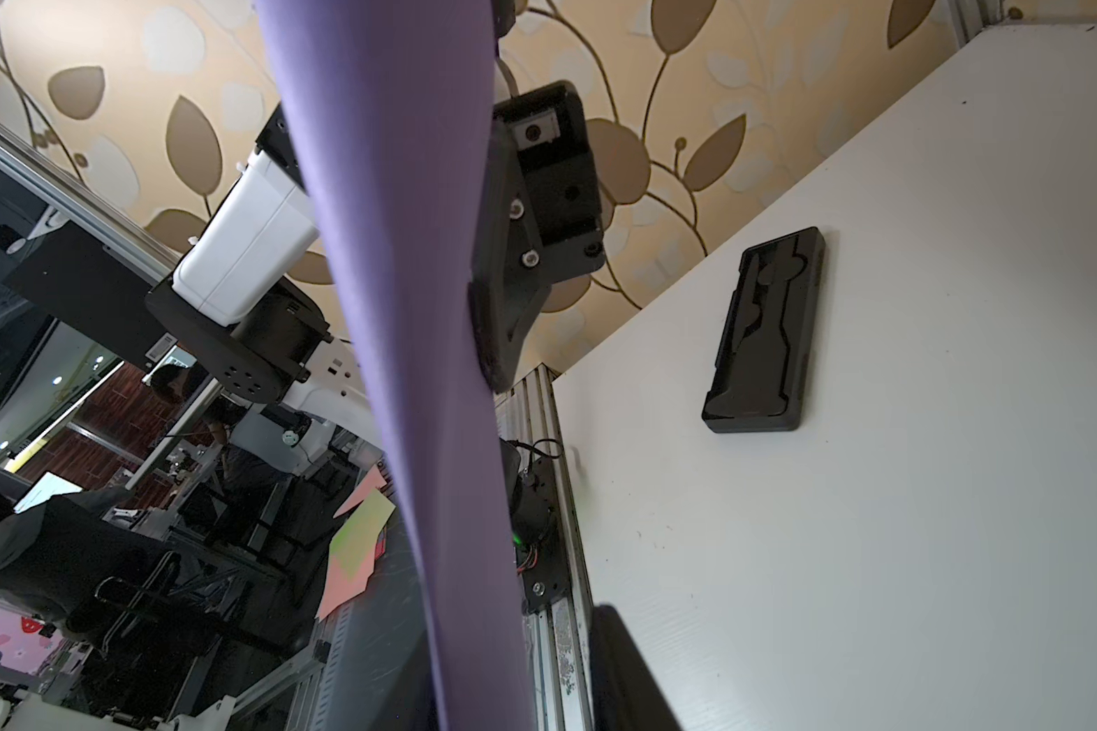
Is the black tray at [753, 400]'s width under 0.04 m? No.
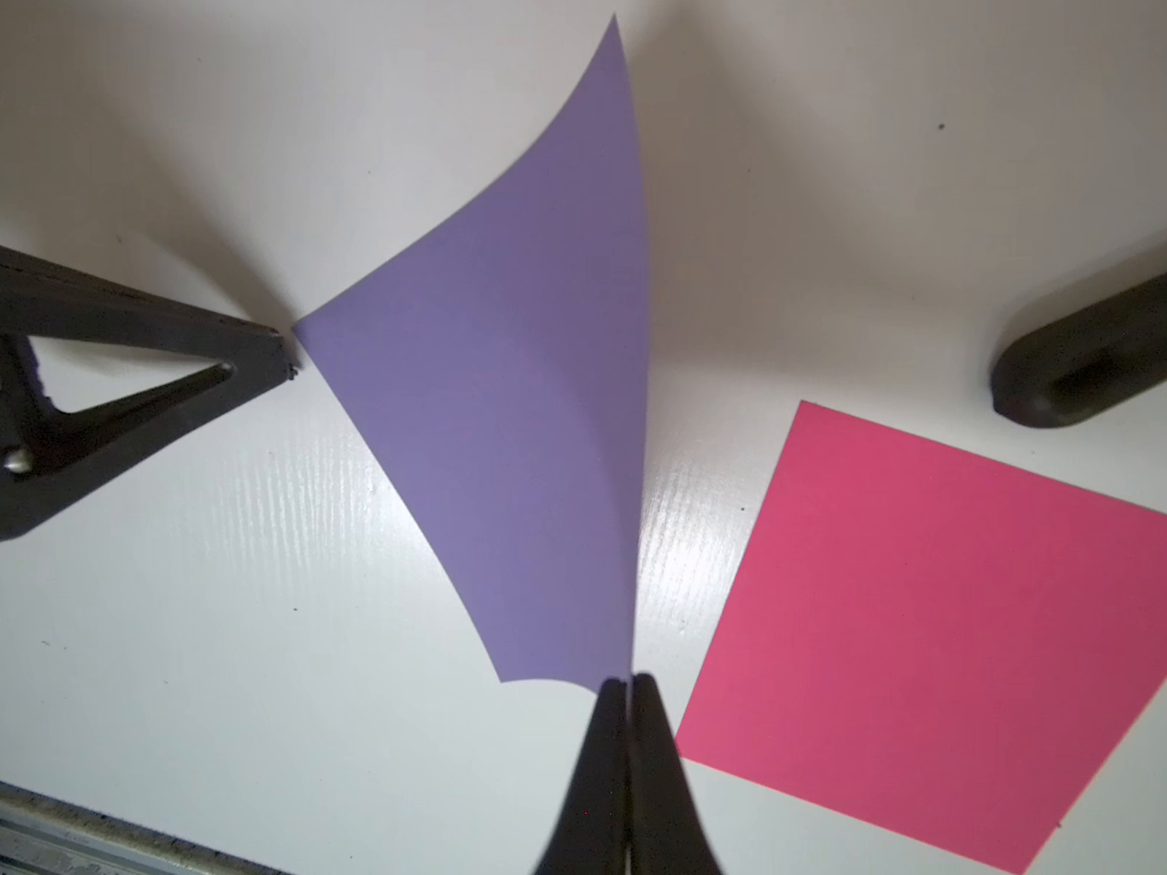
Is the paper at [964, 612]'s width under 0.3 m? Yes.
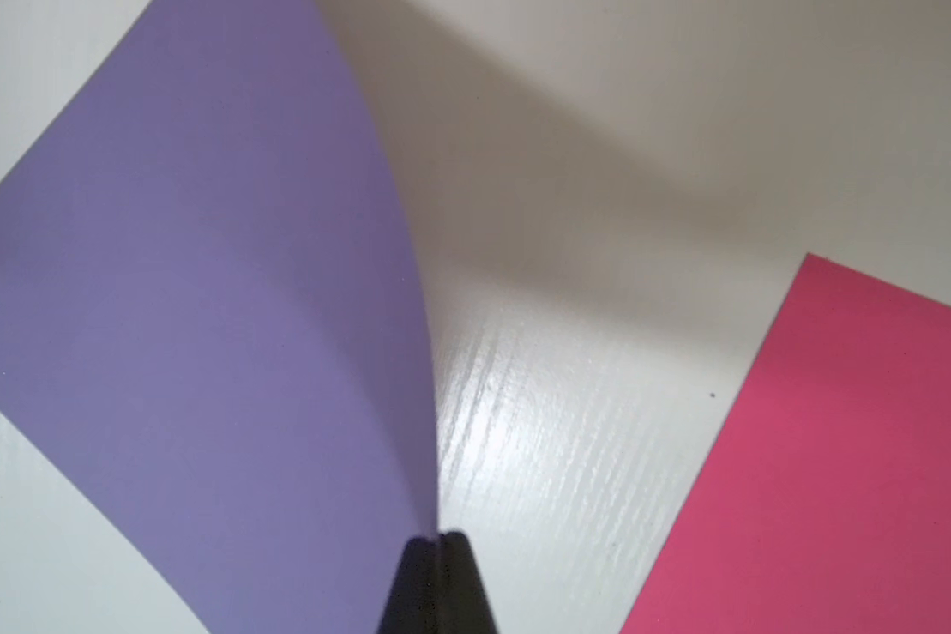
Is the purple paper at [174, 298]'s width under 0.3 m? Yes.
